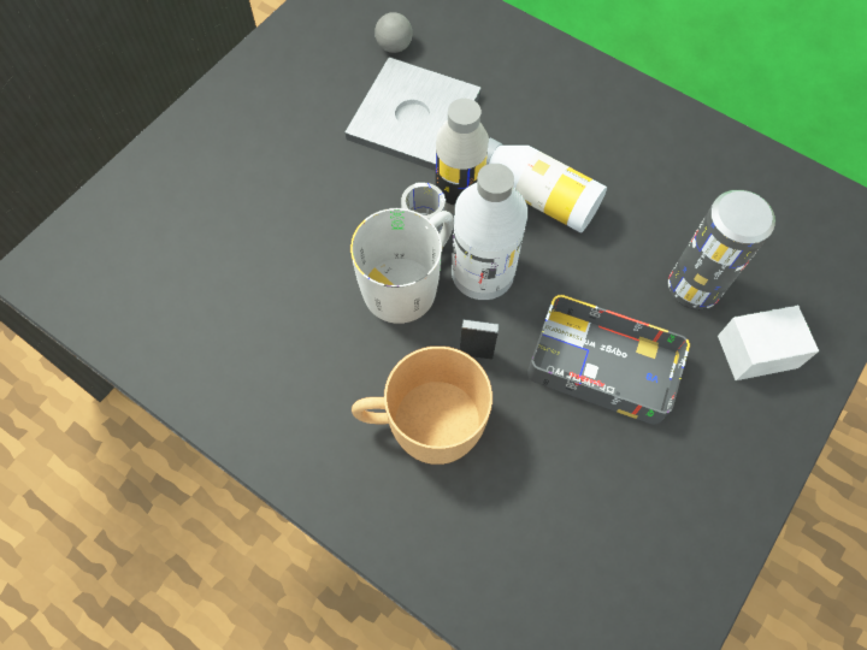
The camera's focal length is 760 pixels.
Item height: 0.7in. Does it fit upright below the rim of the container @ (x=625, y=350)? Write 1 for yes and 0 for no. 1
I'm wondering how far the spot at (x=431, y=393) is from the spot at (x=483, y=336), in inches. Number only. 3.0
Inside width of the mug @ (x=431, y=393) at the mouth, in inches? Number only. 3.4
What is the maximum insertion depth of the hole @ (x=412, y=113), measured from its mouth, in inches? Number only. 0.3
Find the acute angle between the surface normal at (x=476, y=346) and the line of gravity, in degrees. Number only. 90
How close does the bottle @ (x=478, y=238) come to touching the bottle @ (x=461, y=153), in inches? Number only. 1.6
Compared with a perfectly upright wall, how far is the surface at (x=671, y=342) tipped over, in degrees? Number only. 1
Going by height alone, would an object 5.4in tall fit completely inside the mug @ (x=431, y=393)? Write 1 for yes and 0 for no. 0
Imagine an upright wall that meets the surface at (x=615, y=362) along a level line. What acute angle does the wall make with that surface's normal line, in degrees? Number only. 0
